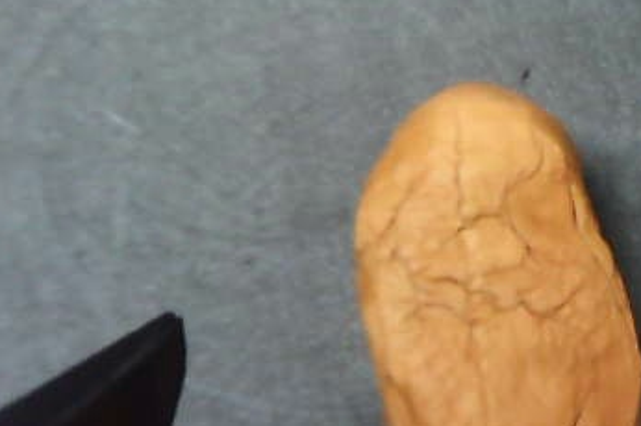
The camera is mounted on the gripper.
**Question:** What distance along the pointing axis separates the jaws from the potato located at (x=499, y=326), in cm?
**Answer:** ~2.0cm.

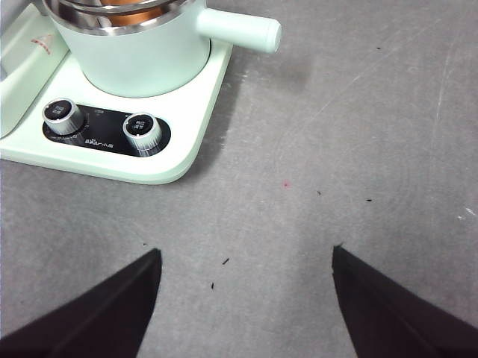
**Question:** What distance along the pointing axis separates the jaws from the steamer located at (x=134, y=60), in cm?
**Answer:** ~24.0cm.

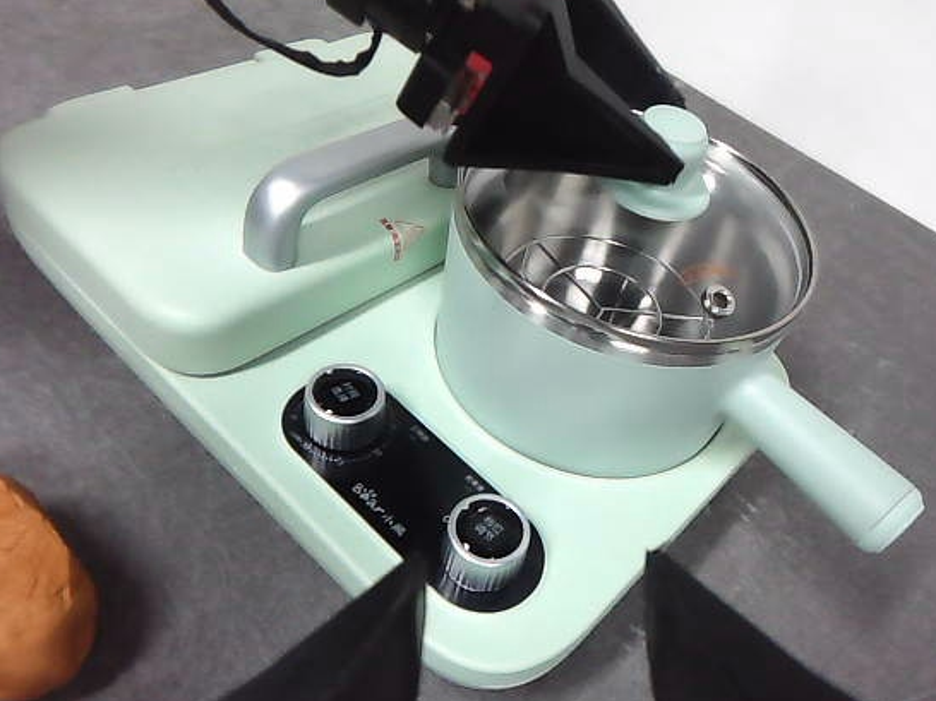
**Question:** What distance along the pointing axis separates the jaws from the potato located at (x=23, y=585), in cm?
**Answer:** ~12.9cm.

